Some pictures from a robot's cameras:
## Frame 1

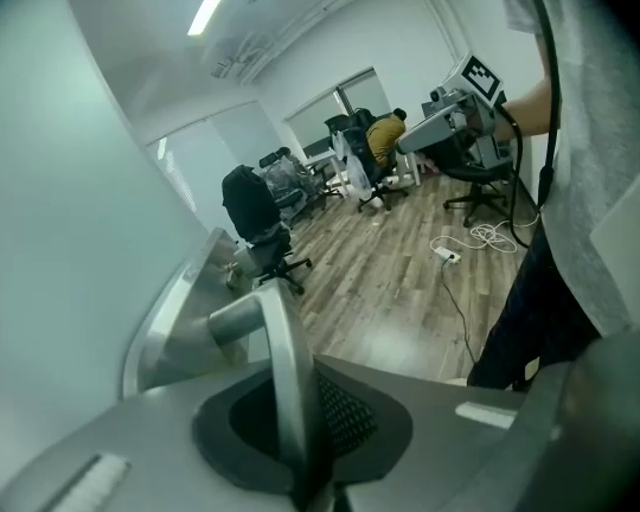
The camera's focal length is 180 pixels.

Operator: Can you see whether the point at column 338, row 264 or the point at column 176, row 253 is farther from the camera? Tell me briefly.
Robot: I'd go with the point at column 176, row 253.
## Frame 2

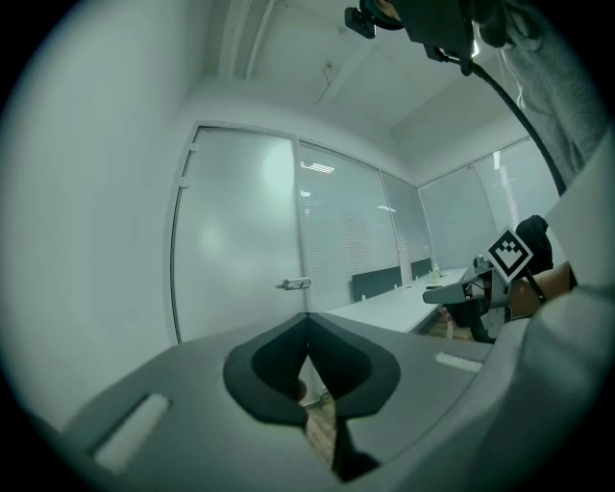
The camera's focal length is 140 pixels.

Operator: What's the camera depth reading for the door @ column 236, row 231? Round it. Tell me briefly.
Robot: Estimated at 90 cm.
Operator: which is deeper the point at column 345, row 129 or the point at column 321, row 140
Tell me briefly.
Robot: It's the point at column 345, row 129.
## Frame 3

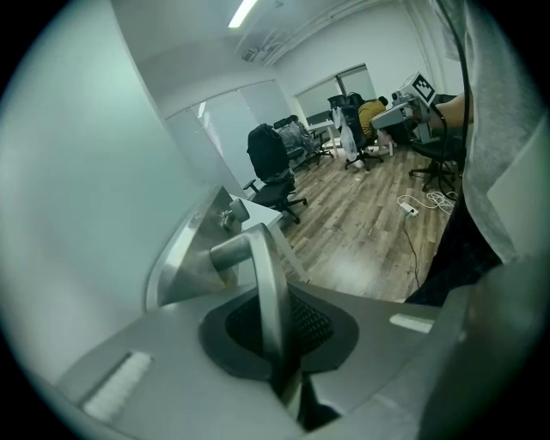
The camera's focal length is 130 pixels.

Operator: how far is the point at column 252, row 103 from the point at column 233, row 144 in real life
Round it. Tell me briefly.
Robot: The distance is about 112 cm.
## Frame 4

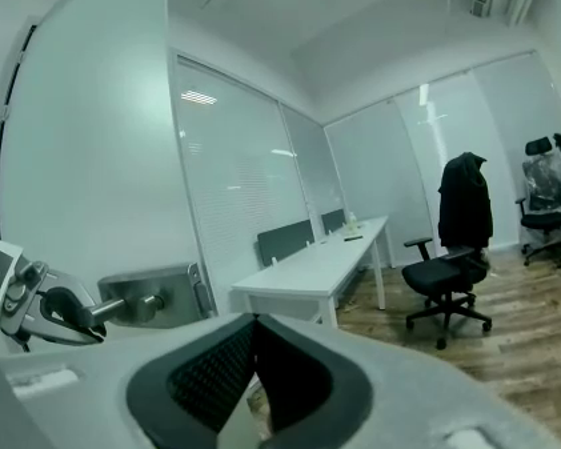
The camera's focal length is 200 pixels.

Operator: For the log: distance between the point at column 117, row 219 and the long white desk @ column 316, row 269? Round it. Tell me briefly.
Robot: Around 101 cm.
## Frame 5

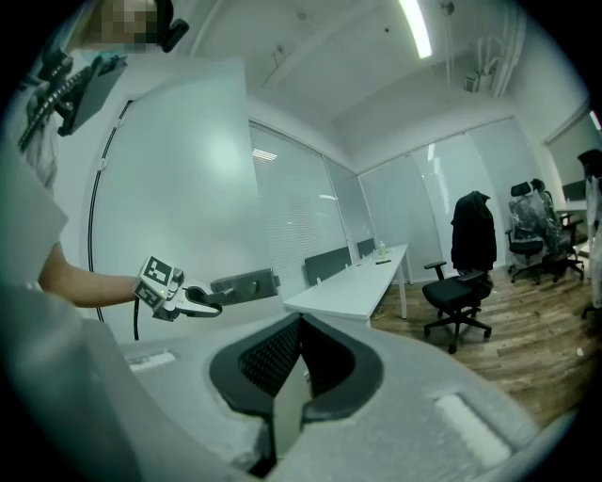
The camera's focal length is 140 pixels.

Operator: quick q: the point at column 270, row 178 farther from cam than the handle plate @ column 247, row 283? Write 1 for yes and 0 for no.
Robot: 1
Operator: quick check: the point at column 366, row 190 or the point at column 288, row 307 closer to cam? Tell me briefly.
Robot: That's the point at column 288, row 307.
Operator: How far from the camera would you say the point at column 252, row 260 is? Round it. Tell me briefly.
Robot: Roughly 86 cm.
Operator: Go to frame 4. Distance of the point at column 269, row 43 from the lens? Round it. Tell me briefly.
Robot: The point at column 269, row 43 sits about 212 cm away.
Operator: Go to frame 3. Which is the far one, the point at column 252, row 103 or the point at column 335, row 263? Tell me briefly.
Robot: The point at column 252, row 103.
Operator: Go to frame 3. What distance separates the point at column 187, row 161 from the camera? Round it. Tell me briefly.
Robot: I'd say 202 cm.
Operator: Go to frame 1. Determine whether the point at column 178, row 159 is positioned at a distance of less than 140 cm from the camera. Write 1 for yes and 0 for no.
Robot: 0
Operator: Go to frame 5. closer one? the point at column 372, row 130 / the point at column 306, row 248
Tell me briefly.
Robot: The point at column 306, row 248 is closer to the camera.
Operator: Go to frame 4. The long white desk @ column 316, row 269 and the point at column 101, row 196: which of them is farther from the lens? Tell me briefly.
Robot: The long white desk @ column 316, row 269 is the farther one.
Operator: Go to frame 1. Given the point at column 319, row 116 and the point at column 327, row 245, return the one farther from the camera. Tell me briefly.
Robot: I'd go with the point at column 319, row 116.
